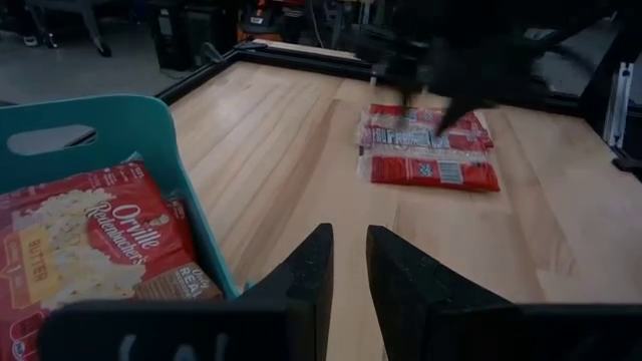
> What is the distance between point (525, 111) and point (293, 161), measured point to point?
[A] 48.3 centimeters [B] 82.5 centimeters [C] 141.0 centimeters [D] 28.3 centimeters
[A]
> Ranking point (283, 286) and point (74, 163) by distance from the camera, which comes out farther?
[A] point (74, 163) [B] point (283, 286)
[A]
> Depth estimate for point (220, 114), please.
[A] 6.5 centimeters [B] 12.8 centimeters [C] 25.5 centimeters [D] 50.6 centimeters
[D]
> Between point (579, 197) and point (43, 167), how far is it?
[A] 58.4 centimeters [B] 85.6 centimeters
[A]
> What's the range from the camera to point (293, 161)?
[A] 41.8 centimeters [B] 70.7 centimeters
[A]
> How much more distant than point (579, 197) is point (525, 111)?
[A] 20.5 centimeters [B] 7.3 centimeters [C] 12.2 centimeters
[A]
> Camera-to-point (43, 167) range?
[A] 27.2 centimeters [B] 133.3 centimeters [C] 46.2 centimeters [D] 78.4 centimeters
[A]
